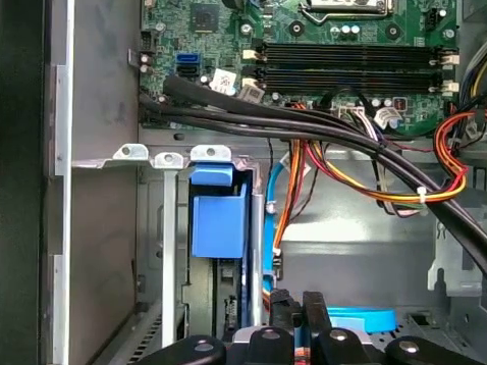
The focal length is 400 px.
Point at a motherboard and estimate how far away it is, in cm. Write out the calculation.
Pixel: (312, 2)
Endpoints: (142, 16), (455, 16)
Size in the image = 455 - 142 = 313 px
True size ~ 24.3 cm
Depth = focal length * true size / size in the image = 400 * 24.3 / 313 = 31.1 cm
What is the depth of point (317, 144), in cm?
25.4
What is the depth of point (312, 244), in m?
0.327
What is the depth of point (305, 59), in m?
0.305
